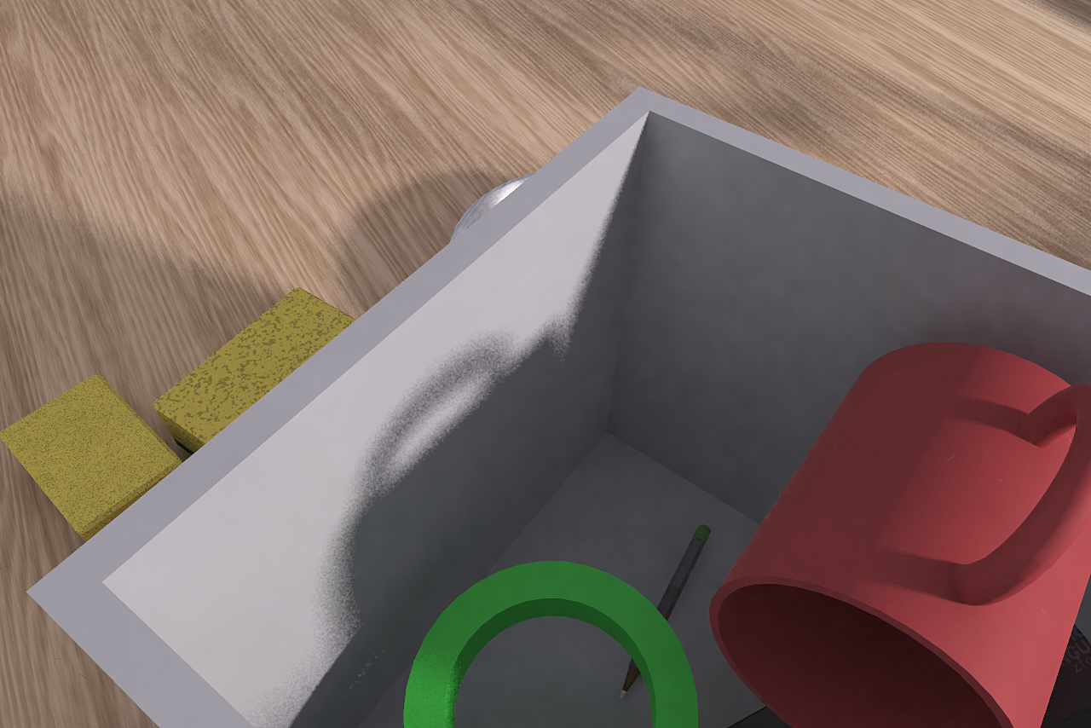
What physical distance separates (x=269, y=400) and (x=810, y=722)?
192 mm

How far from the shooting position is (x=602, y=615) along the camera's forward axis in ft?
1.009

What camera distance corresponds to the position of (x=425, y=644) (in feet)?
0.987

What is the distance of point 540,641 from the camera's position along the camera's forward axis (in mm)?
395

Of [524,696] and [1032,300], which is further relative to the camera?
[524,696]

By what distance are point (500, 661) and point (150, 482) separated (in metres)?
0.201

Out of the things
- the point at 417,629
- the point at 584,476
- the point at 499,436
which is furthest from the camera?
the point at 584,476

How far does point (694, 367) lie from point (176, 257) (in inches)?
15.13

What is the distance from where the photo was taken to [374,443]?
0.256 m

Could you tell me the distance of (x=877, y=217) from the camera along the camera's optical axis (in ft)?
0.900

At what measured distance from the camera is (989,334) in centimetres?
27.6

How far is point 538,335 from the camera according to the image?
1.054ft

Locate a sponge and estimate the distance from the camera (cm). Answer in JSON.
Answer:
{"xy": [90, 453], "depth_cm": 42.2}

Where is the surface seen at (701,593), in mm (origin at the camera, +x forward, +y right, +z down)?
(411, 80, 118)

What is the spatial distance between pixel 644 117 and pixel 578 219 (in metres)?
0.047

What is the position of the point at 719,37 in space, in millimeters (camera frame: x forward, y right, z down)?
(764, 166, -312)

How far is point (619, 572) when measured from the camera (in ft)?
1.371

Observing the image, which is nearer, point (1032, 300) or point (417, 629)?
point (1032, 300)
